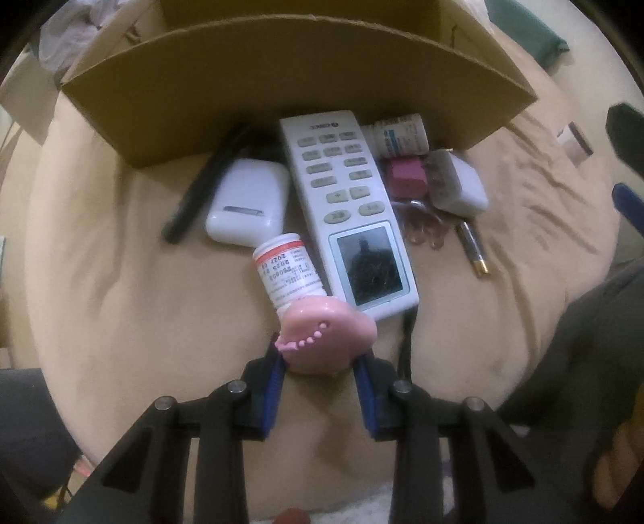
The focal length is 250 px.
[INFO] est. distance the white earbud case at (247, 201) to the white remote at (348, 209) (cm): 5.4
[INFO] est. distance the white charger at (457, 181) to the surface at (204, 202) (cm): 15.6
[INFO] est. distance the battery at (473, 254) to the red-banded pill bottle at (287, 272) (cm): 13.7
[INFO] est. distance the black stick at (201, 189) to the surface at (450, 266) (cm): 16.7
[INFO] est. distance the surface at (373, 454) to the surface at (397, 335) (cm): 8.0
